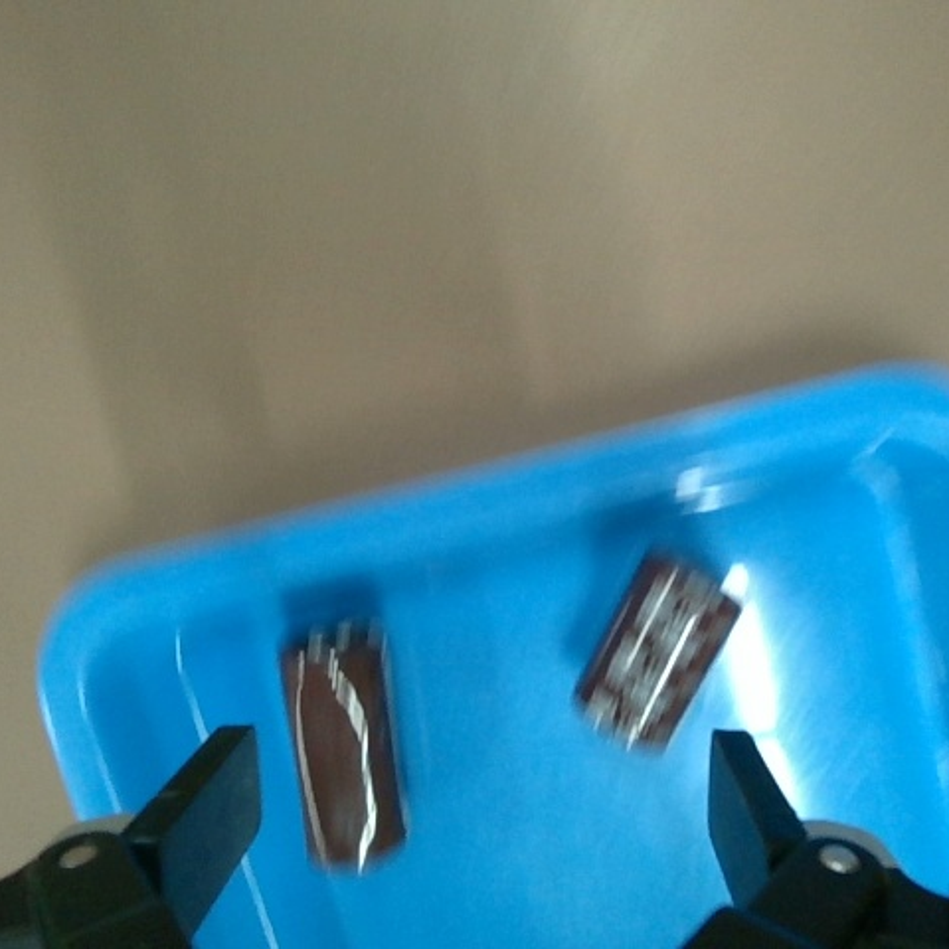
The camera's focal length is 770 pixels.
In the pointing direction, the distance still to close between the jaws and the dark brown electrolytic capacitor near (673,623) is 0.03 meters.
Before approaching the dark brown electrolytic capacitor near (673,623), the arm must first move 0.05 meters right and 0.03 meters up.
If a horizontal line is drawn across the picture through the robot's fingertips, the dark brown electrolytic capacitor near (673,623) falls above it.
